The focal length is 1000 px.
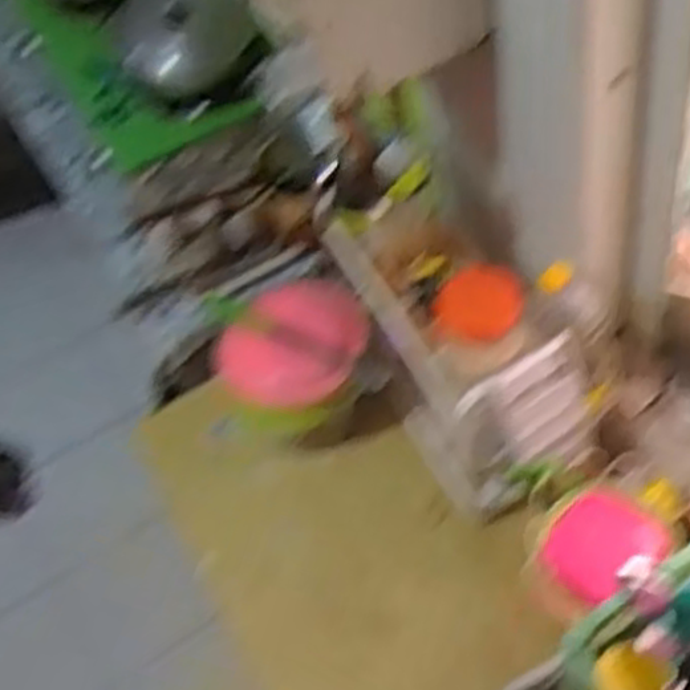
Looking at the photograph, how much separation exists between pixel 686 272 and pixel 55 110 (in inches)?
56.56

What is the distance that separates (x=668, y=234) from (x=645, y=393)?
27.4cm

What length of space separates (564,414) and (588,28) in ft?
1.759

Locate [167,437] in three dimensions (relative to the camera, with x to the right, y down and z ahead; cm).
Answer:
(-28.9, 15.1, 179.2)

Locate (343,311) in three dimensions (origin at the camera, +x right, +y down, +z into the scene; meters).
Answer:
(0.000, -0.054, 1.571)

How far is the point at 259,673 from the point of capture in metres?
1.834

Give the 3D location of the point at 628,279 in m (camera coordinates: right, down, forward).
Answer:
(0.402, -0.093, 1.384)

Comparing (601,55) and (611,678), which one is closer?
(611,678)

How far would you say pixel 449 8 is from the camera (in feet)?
3.567

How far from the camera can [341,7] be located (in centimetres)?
102.4

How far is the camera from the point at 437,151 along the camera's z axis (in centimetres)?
145.3

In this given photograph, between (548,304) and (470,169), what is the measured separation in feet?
0.958

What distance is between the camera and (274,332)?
152.9 centimetres

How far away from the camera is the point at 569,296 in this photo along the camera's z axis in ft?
4.100

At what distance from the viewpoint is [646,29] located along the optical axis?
100.7cm

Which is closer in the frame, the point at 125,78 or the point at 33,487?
the point at 125,78

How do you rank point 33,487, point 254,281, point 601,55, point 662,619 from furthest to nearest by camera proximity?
point 33,487
point 254,281
point 601,55
point 662,619

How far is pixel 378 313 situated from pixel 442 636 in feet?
1.779

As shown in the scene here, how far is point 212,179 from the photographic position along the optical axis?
6.144 ft

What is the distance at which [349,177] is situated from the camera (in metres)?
1.248

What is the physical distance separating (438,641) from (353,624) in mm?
162

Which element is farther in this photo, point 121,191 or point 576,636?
point 121,191

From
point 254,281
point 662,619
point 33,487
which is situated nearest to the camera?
point 662,619
